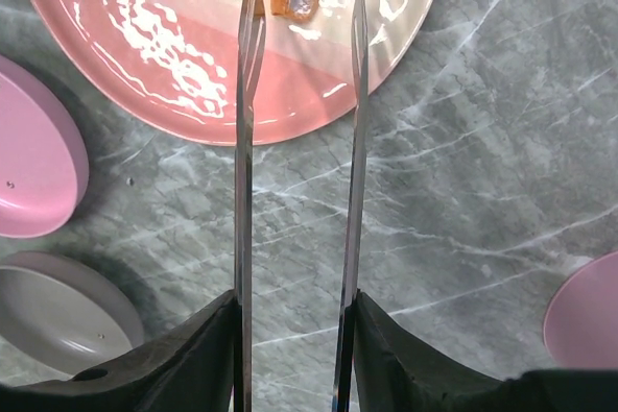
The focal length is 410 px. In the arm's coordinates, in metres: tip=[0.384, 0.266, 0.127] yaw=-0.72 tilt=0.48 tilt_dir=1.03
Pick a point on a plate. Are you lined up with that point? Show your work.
Plate: at (161, 56)
Spot straight below the gripper: (319, 206)
Offset right in the image ~ -0.084 m
Offset up in the image ~ 0.083 m
Image right, in the arm's axes = (cos(yaw), sin(yaw)) = (cos(-0.72), sin(-0.72)) = (0.752, -0.659)
Image up, in the arm's axes = (-sin(yaw), cos(yaw)) = (0.659, 0.752)
Move = offset right * image right + offset up * image up = -0.084 * (0.752, -0.659) + 0.083 * (0.659, 0.752) = (-0.008, 0.118) m
Goal = tip + move = (0.384, 0.266) + (-0.008, 0.118) = (0.376, 0.384) m
Length of the move = sqrt((-0.008)**2 + 0.118**2) = 0.118 m
Lined up (within 0.02 m)? 0.118 >= 0.02, so no
